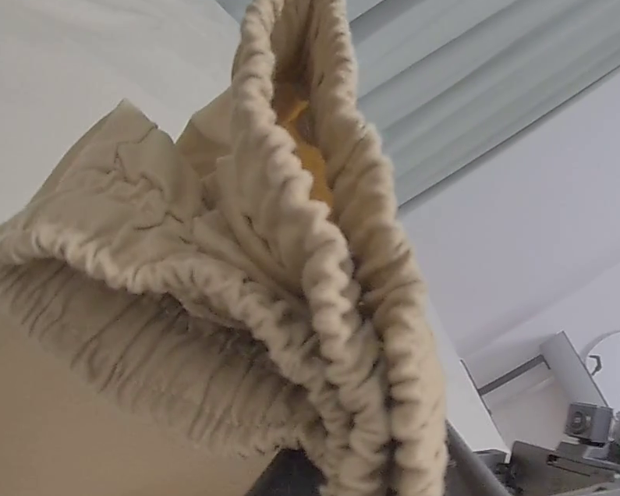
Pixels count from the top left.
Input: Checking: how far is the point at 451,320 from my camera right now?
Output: approx. 2.14 m
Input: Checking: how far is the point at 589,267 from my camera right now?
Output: approx. 1.91 m
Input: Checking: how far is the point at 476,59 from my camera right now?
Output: approx. 1.49 m
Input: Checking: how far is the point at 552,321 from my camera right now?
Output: approx. 2.21 m
